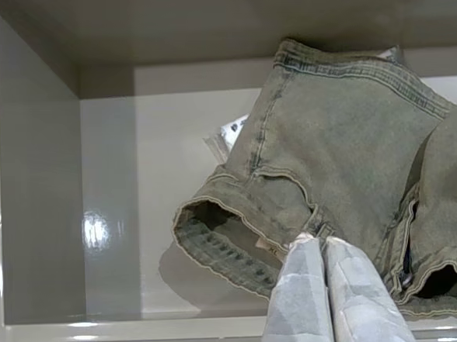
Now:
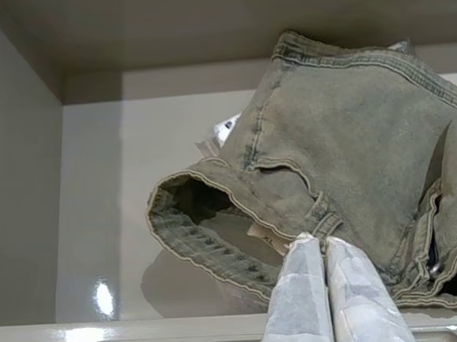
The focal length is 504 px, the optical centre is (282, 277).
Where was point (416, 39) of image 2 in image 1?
[406, 43]
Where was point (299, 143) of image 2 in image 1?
[298, 154]
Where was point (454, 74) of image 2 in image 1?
[438, 78]
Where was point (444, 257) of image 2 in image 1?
[415, 266]
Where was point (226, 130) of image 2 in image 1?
[232, 133]
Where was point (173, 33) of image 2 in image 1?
[183, 40]
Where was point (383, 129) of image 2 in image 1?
[371, 138]
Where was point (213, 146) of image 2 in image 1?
[220, 145]
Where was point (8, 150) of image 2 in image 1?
[42, 156]
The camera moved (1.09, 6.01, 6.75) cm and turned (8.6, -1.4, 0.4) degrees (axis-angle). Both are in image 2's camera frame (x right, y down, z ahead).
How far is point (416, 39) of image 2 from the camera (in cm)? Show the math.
In image 1: (406, 43)
Lens distortion: small
Corrected for the turn = (406, 43) rotated by (-8.6, 1.4, -0.4) degrees = (411, 128)
Shift in y = 128 − 39 = 89 px
Pixels from centre = 128 − 277 = -149 px
Depth = (focal length × move down − pixels from centre × move ahead) / shift = (504 × 6.01 − (-149) × 6.75) / 89 = (3029.04 − (-1005.75)) / 89 = 4034.79 / 89 = 45.3 cm
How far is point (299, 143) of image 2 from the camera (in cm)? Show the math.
In image 1: (298, 154)
Lens distortion: small
Corrected for the turn = (298, 154) rotated by (-8.6, 1.4, -0.4) degrees = (309, 232)
Shift in y = 232 − 143 = 89 px
Pixels from centre = 232 − 277 = -45 px
Depth = (focal length × move down − pixels from centre × move ahead) / shift = (504 × 6.01 − (-45) × 6.75) / 89 = (3029.04 − (-303.75)) / 89 = 3332.79 / 89 = 37.4 cm
